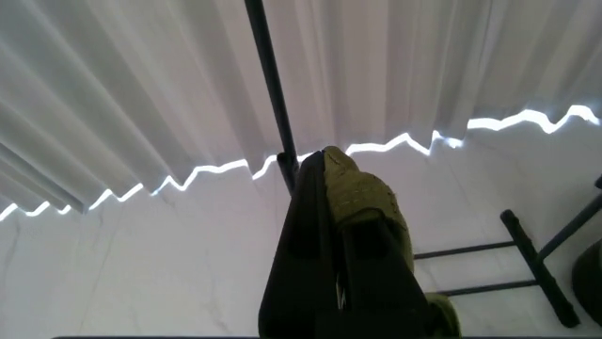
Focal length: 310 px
Looking at this photo, would you say pixel (31, 222) is nearer to the camera than pixel (208, 117)? (Y/N)
N
Report the depth value at pixel (71, 196). Use meters. Digits only.
1.49
Taking depth into account, what's the distance between pixel (71, 196) and pixel (31, 222)? Use meters. Digits only.
0.29
Okay, pixel (182, 187) versus pixel (388, 103): which one's closer to the camera?
pixel (388, 103)
Judging from the image, how far is pixel (208, 117) from pixel (392, 158)? Use meters. Digits only.
0.85
